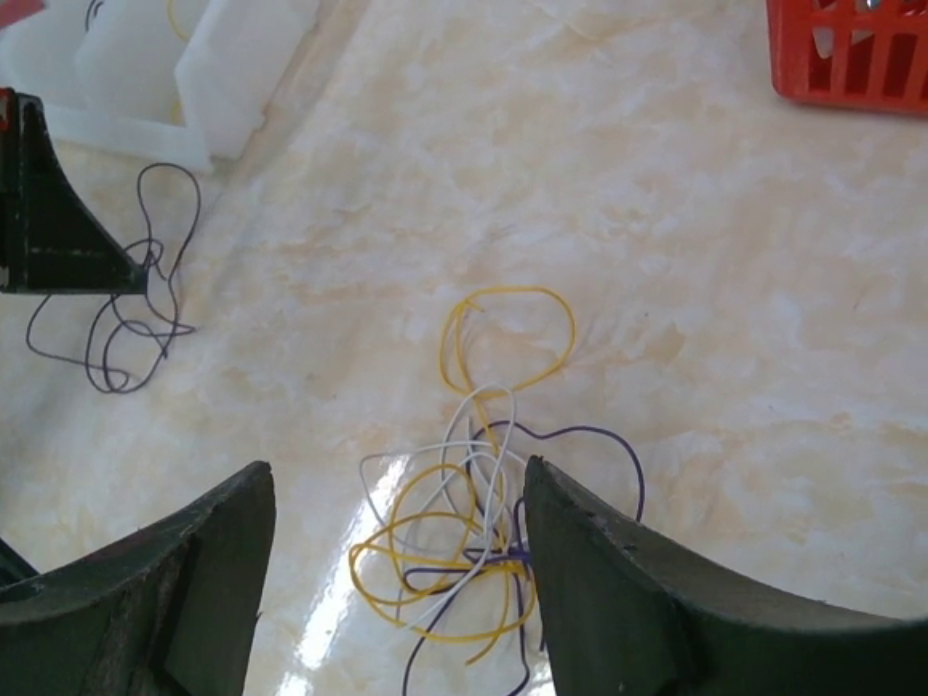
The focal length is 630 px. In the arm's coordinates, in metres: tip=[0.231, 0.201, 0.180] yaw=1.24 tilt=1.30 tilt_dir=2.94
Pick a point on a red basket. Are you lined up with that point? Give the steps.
Red basket: at (855, 55)
Going straight down, the gripper lands at: (551, 560)
Error right in the image ≈ 0.155 m
Error up in the image ≈ 0.194 m
Image right, in the arm's axes = (cos(yaw), sin(yaw)) = (cos(1.24), sin(1.24)) = (0.325, 0.946)
Image up, in the arm's axes = (-sin(yaw), cos(yaw)) = (-0.946, 0.325)
Move = error right × image right + error up × image up = 0.155 × (0.325, 0.946) + 0.194 × (-0.946, 0.325) = (-0.133, 0.210) m
Goal = tip + move = (0.231, 0.201) + (-0.133, 0.210) = (0.098, 0.411) m
Distance to move = √((-0.133)² + 0.210²) = 0.249 m
Lined up (within 0.02 m)? 0.249 ≥ 0.02, so no
